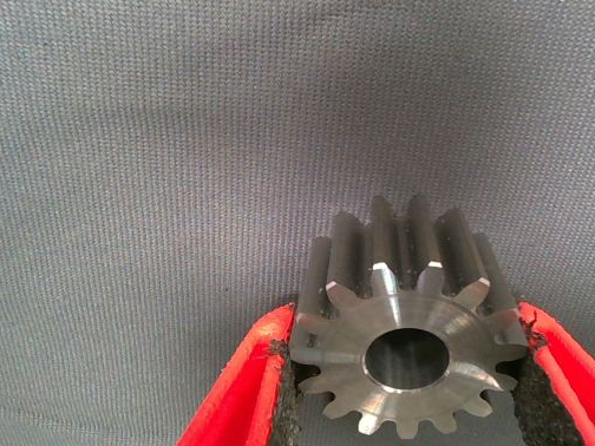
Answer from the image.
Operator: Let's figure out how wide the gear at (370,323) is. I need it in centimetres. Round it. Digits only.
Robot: 4
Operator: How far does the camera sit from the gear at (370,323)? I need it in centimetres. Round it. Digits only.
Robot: 8
